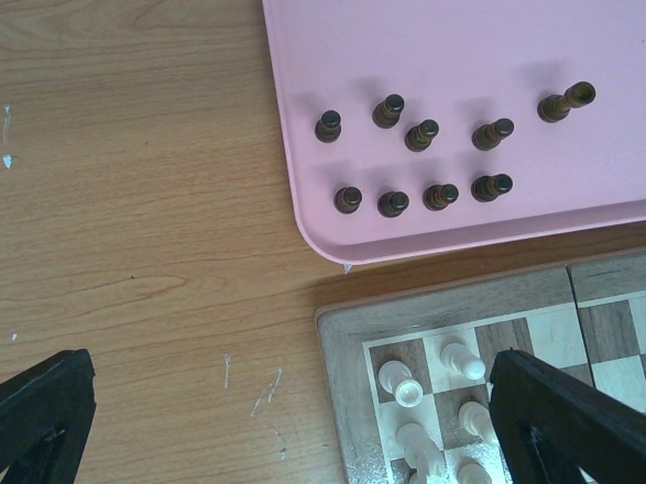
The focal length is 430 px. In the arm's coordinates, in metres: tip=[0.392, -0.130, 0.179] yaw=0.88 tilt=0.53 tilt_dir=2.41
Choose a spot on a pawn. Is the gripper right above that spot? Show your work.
Pawn: at (456, 356)
Spot straight below the gripper: (287, 306)
Gap right in the image ≈ 0.088 m
Gap up in the image ≈ -0.023 m
Image right, in the arm's axes = (cos(yaw), sin(yaw)) = (cos(0.88), sin(0.88)) = (0.637, 0.771)
Image up, in the arm's axes = (-sin(yaw), cos(yaw)) = (-0.771, 0.637)
Move = gap right × image right + gap up × image up = 0.088 × (0.637, 0.771) + (-0.023) × (-0.771, 0.637) = (0.074, 0.053) m
New position = tip + move = (0.392, -0.130) + (0.074, 0.053) = (0.466, -0.077) m
Length of the move = √(0.074² + 0.053²) = 0.091 m
Lined up (within 0.02 m)? 0.091 ≥ 0.02, so no
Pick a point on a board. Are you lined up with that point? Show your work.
Board: at (529, 312)
Spot straight below the gripper: (287, 306)
Gap right in the image ≈ 0.134 m
Gap up in the image ≈ -0.002 m
Image right, in the arm's axes = (cos(yaw), sin(yaw)) = (cos(0.88), sin(0.88)) = (0.637, 0.771)
Image up, in the arm's axes = (-sin(yaw), cos(yaw)) = (-0.771, 0.637)
Move = gap right × image right + gap up × image up = 0.134 × (0.637, 0.771) + (-0.002) × (-0.771, 0.637) = (0.087, 0.102) m
New position = tip + move = (0.392, -0.130) + (0.087, 0.102) = (0.479, -0.028) m
Length of the move = √(0.087² + 0.102²) = 0.134 m
Lined up (within 0.02 m)? 0.134 ≥ 0.02, so no
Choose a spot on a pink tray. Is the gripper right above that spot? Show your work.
Pink tray: at (473, 37)
Spot straight below the gripper: (287, 306)
Gap right in the image ≈ 0.119 m
Gap up in the image ≈ 0.167 m
Image right, in the arm's axes = (cos(yaw), sin(yaw)) = (cos(0.88), sin(0.88)) = (0.637, 0.771)
Image up, in the arm's axes = (-sin(yaw), cos(yaw)) = (-0.771, 0.637)
Move = gap right × image right + gap up × image up = 0.119 × (0.637, 0.771) + 0.167 × (-0.771, 0.637) = (-0.053, 0.198) m
New position = tip + move = (0.392, -0.130) + (-0.053, 0.198) = (0.339, 0.068) m
Length of the move = √((-0.053)² + 0.198²) = 0.205 m
Lined up (within 0.02 m)? 0.205 ≥ 0.02, so no
